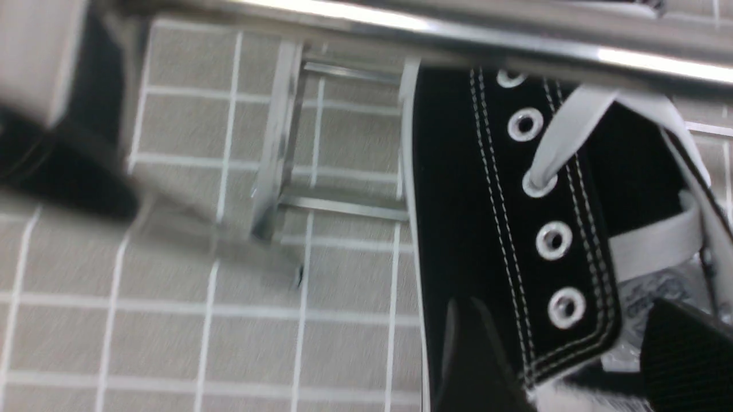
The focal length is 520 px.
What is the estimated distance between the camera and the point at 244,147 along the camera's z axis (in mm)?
280

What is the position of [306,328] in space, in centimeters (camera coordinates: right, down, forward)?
(-3.2, 6.0, 26.6)

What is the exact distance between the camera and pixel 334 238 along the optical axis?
275 mm

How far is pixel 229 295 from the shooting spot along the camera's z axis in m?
0.265

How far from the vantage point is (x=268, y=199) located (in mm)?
276

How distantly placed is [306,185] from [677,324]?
202 mm

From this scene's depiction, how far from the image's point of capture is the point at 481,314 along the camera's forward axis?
10.5 centimetres

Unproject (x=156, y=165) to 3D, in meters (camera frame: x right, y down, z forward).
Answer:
(-0.112, -0.025, 0.274)

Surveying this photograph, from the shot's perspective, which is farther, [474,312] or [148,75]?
[148,75]

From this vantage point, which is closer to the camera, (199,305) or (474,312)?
(474,312)

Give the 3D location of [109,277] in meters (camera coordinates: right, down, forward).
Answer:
(-0.130, 0.033, 0.262)

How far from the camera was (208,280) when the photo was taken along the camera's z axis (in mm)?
266

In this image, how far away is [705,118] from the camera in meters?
0.309

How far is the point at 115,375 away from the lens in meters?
0.254

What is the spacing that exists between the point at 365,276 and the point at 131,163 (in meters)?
0.137

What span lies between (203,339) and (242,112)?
0.399 feet

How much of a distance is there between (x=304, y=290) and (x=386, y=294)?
43mm

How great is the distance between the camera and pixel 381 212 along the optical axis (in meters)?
0.280

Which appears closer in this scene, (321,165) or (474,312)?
(474,312)

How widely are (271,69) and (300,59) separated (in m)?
0.018

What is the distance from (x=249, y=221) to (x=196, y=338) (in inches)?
2.54
